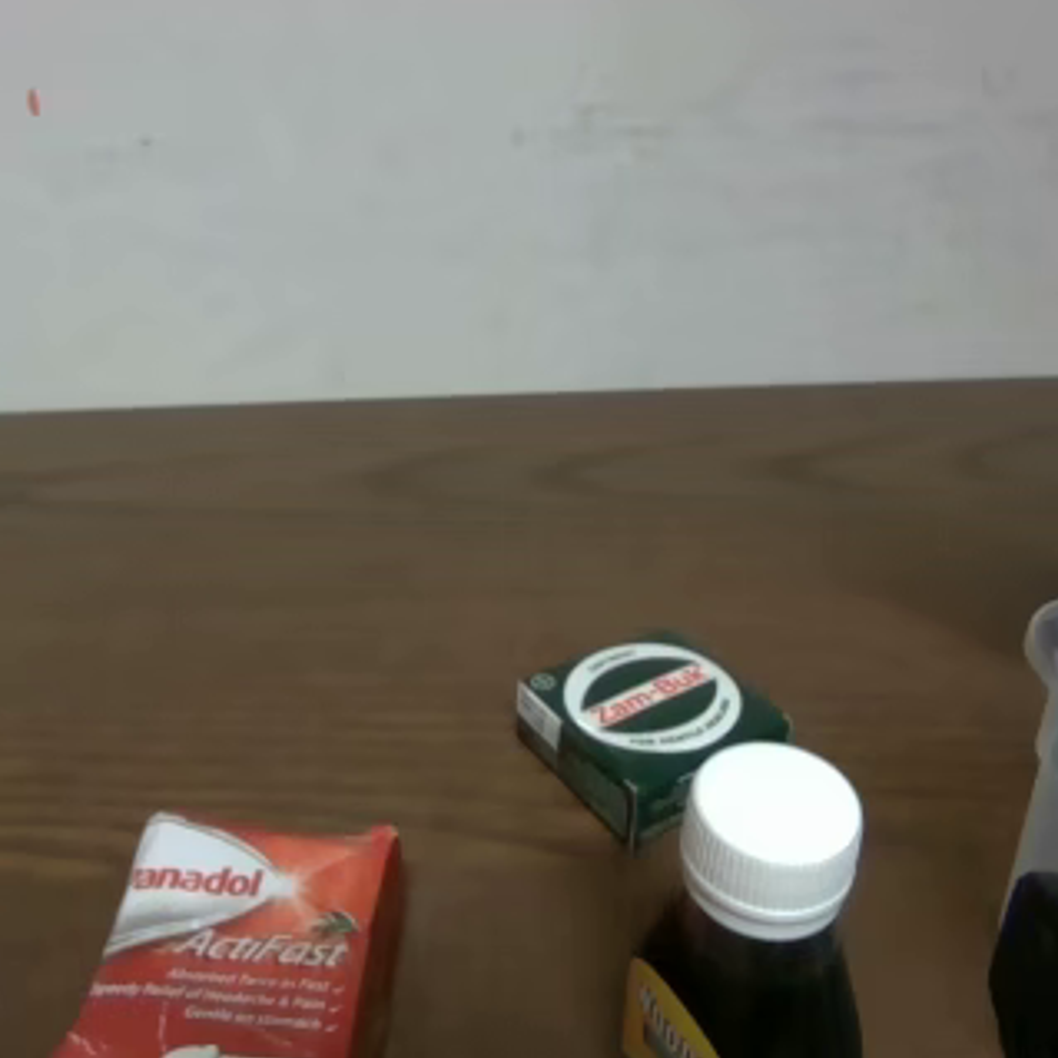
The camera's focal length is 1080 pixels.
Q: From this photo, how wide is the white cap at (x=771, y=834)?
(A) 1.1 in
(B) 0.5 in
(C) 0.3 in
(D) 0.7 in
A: A
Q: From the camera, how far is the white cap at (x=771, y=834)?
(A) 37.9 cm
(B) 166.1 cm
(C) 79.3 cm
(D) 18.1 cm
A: D
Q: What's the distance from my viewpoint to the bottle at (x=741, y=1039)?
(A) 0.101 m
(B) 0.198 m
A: B
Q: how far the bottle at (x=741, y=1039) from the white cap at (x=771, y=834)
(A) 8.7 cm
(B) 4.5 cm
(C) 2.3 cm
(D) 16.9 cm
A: B
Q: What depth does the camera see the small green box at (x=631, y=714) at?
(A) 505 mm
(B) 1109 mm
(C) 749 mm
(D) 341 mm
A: D
